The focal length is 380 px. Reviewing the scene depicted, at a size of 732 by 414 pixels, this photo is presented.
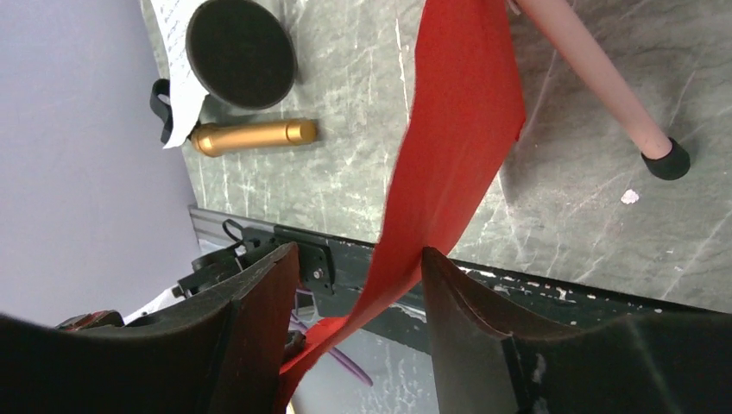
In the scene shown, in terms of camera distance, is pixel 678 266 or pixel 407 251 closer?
pixel 407 251

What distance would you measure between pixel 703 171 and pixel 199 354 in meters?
0.28

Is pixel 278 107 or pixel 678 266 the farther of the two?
pixel 278 107

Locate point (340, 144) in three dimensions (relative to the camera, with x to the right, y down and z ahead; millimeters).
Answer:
(-35, -66, 404)

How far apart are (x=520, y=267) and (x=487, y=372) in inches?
10.80

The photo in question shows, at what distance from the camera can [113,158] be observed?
2.024ft

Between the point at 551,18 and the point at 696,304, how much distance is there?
21.7 cm

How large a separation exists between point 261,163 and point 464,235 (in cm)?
30.7

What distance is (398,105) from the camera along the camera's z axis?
1.117 ft

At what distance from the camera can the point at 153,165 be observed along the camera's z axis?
2.174 ft

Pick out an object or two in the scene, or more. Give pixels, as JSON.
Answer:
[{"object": "red music sheet", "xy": [457, 129]}]

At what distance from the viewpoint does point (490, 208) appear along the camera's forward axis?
314mm

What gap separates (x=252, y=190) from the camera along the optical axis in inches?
21.83

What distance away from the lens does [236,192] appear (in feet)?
1.93

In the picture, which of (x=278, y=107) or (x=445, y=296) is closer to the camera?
(x=445, y=296)

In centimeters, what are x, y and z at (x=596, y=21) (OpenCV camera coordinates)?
(13.7, -11.3, 22.7)

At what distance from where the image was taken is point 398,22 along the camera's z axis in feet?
1.03

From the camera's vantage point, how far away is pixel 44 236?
1.831ft
